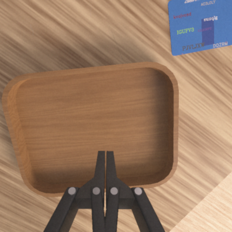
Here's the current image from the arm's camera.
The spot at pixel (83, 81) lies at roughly 0.194m from the camera.
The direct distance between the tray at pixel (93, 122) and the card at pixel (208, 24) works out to 0.164m.
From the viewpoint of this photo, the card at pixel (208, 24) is 0.187m away.
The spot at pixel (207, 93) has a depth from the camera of 0.209m.
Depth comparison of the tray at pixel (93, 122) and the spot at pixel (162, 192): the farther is the spot at pixel (162, 192).
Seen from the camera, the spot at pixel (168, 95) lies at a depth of 0.204m.
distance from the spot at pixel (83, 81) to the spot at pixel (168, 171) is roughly 0.148m
